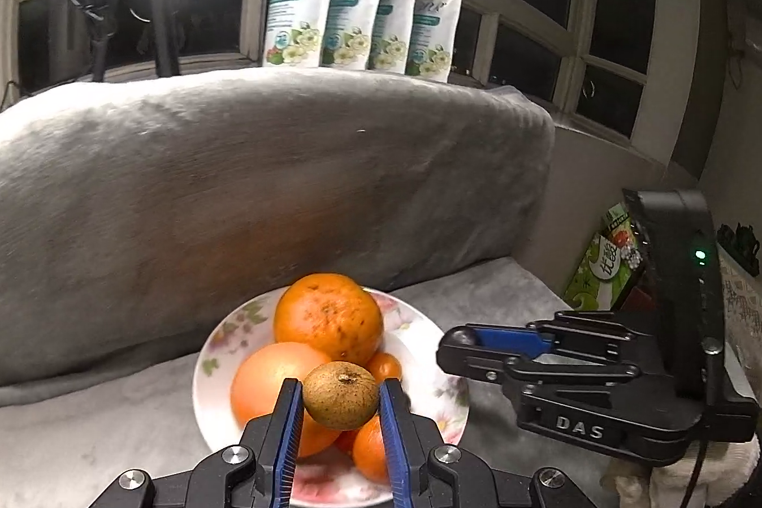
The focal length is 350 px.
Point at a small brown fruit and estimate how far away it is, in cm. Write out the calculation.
Position in the image: (341, 396)
Edge pixels: (303, 399), (377, 393)
Span in pixels = sqrt((377 - 303)^2 + (399 - 393)^2) = 74 px
Physical span: about 2.5 cm
Depth = focal length * physical span / span in pixels = 350 * 2.5 / 74 = 11.8 cm
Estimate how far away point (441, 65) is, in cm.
38.4
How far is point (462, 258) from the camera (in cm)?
35.6
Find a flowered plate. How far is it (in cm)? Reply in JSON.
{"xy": [428, 336], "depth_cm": 25.6}
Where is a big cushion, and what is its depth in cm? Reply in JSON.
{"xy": [213, 189], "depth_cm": 18.5}
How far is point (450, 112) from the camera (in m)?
0.242
